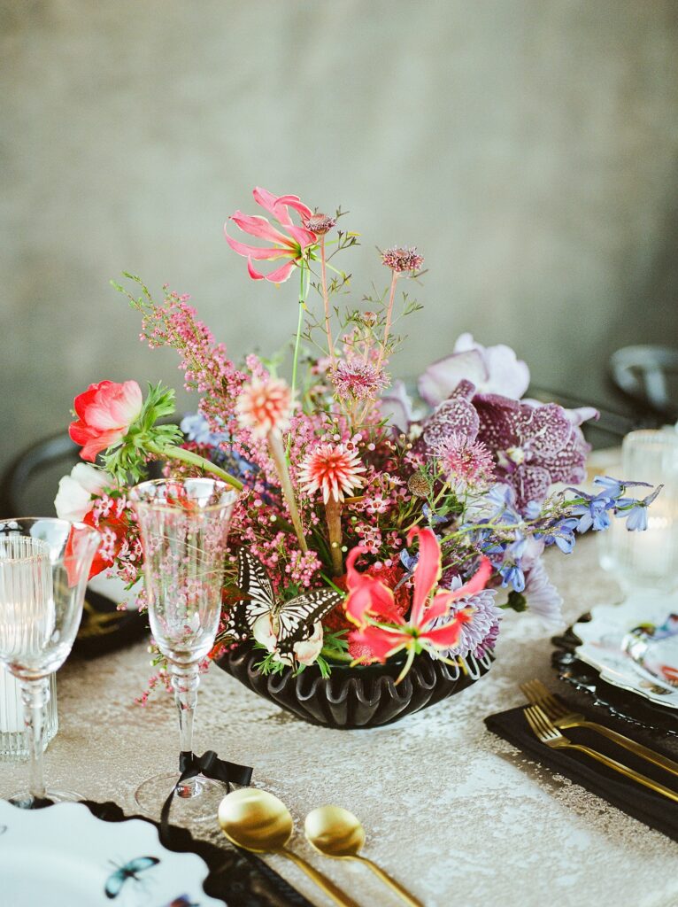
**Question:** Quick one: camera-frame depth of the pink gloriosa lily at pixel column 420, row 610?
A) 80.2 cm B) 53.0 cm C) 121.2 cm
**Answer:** A)

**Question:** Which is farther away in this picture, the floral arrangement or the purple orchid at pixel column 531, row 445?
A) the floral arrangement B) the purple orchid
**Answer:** B)

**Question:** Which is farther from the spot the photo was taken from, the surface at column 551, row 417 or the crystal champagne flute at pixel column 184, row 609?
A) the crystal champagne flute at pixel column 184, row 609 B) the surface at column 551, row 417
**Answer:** B)

